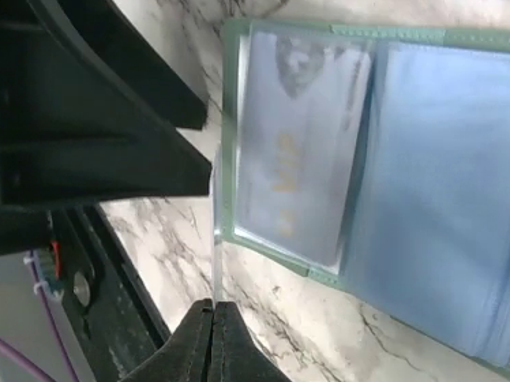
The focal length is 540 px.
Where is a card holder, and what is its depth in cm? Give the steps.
Pixel: (419, 203)
Edge pixels: (432, 335), (446, 30)
Apparent span = √((446 − 432)² + (335 − 30)²) = 305 px
True span ≈ 10.1 cm
Depth = focal length × true span ÷ apparent span = 540 × 10.1 ÷ 305 = 17.9 cm
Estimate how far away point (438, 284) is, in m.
0.18
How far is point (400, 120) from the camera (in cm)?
17.8
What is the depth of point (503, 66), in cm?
15.0
